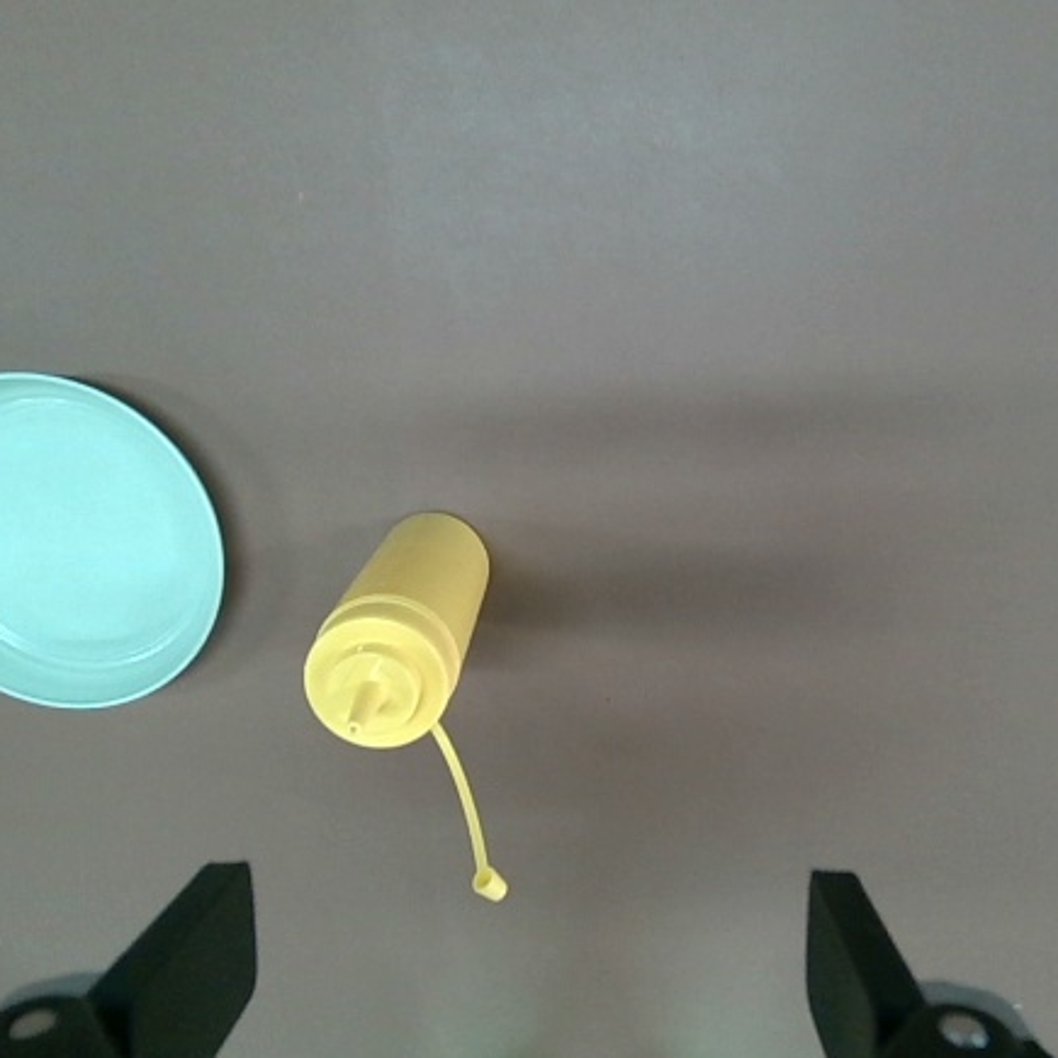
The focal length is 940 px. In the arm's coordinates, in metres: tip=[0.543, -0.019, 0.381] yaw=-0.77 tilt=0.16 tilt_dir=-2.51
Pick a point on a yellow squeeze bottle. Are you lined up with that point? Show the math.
Yellow squeeze bottle: pixel (383, 670)
Going straight down, the gripper lands at: (594, 466)
Error right in the picture ≈ -0.084 m
Error up in the picture ≈ -0.051 m
Picture right, in the arm's axes = (cos(yaw), sin(yaw)) = (cos(-0.77), sin(-0.77)) = (0.718, -0.696)
Picture up, in the arm's axes = (-sin(yaw), cos(yaw)) = (0.696, 0.718)
Move = error right × picture right + error up × picture up = -0.084 × (0.718, -0.696) + (-0.051) × (0.696, 0.718) = (-0.096, 0.022) m
Target = tip + move = (0.543, -0.019) + (-0.096, 0.022) = (0.447, 0.003) m
Distance to move = √((-0.096)² + 0.022²) = 0.098 m
Lined up (within 0.02 m)? 0.098 ≥ 0.02, so no
